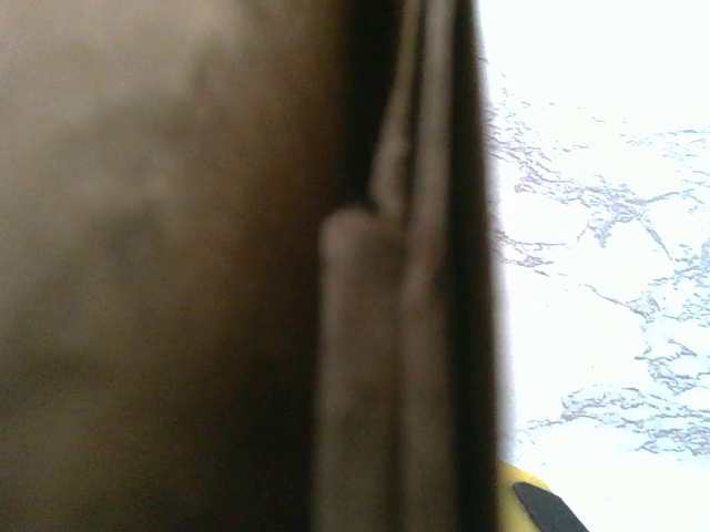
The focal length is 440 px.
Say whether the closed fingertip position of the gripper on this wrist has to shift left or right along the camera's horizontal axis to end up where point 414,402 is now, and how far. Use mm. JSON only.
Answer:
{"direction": "right", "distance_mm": 21}

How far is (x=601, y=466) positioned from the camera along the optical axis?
0.518 feet

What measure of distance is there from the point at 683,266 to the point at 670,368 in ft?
0.143

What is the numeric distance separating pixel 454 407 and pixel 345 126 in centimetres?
13.0

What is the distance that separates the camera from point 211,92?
20.6cm

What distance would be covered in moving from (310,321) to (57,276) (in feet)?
0.355

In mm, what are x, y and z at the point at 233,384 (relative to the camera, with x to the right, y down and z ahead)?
(-44, 41, 156)

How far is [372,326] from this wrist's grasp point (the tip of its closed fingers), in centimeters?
7.8

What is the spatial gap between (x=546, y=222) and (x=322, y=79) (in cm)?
12.3

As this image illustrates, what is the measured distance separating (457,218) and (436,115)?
0.171 ft

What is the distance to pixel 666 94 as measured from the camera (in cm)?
20.4

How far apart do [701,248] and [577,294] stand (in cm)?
5.8

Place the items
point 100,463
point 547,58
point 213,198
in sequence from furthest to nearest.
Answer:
point 547,58
point 213,198
point 100,463

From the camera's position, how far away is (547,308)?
0.175m

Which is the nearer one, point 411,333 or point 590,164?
point 411,333

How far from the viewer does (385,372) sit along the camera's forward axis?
0.163 m

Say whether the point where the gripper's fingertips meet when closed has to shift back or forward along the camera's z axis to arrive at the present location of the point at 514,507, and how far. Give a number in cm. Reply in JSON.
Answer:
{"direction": "back", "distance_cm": 3.5}

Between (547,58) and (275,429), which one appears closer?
(275,429)

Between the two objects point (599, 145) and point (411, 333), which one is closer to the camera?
point (411, 333)

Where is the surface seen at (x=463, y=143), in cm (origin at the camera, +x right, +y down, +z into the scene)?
(5.0, -5.8, 19.9)

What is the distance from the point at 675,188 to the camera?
189 mm

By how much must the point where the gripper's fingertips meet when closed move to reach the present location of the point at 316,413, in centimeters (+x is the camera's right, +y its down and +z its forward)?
(-1.4, 1.6, 6.5)

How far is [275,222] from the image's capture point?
0.186 metres

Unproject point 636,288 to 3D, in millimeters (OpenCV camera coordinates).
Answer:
(115, 8, 177)

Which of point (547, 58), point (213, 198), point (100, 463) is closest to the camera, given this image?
point (100, 463)

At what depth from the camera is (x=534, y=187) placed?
7.52 inches

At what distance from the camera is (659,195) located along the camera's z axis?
0.189 metres
